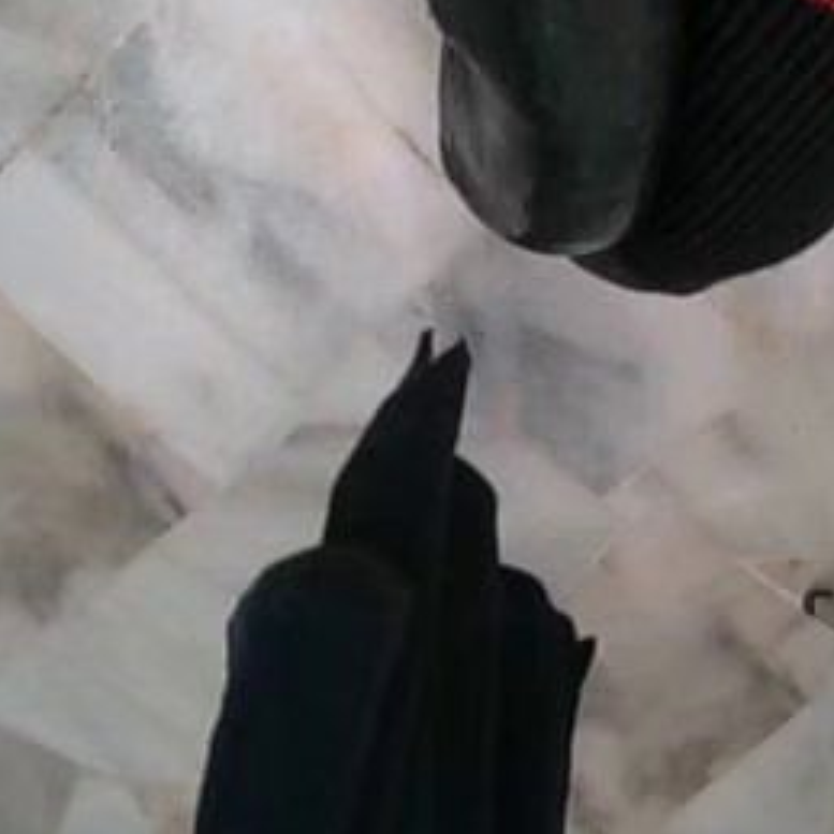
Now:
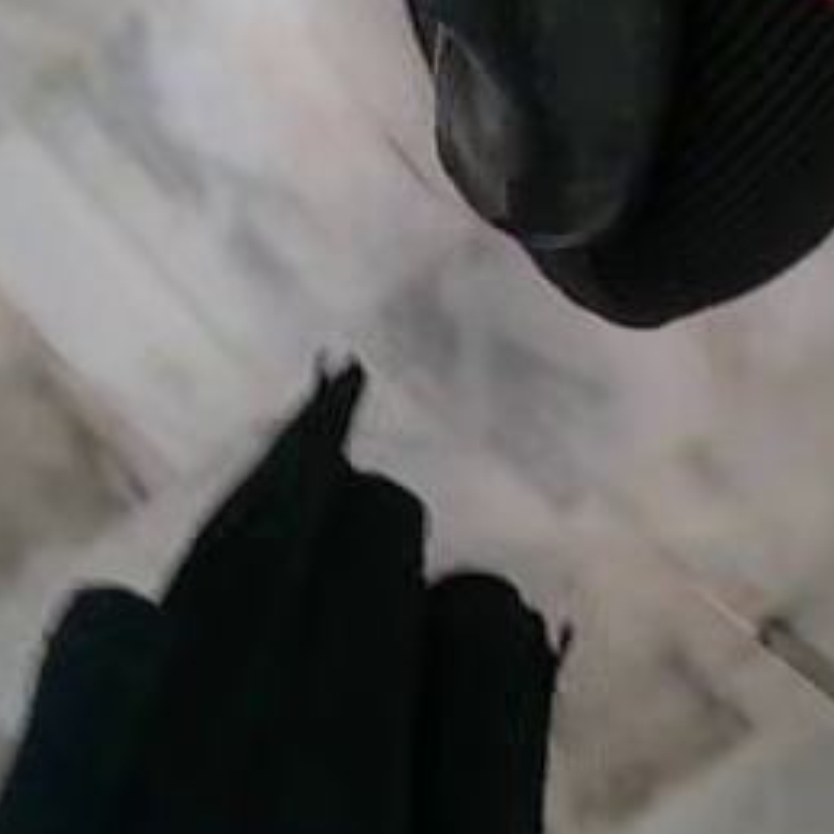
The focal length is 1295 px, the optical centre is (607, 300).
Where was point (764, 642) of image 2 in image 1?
[810, 610]
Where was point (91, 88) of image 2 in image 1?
[99, 107]
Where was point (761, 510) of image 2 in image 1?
[798, 479]
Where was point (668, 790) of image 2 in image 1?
[723, 766]
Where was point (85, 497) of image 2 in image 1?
[123, 516]
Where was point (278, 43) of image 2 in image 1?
[283, 47]
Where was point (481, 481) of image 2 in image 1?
[518, 471]
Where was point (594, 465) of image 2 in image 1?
[628, 447]
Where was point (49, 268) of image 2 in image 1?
[71, 291]
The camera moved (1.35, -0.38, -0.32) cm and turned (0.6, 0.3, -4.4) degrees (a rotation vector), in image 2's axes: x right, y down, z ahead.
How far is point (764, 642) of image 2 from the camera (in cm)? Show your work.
Match in image 1: (810, 610)
Lens distortion: small
Corrected for the turn = (810, 610) rotated by (-0.6, -0.3, 4.4) degrees = (779, 639)
Parallax in x = 779 - 764 = 15 px
Pixels from centre = 779 - 607 = 172 px
Depth = (focal length · move right - pixels from centre · move ahead) / parallax = (1295 · 1.35 - 172 · (-0.32)) / 15 = (1748.25 - (-55.04)) / 15 = 1803.29 / 15 = 120.2 cm
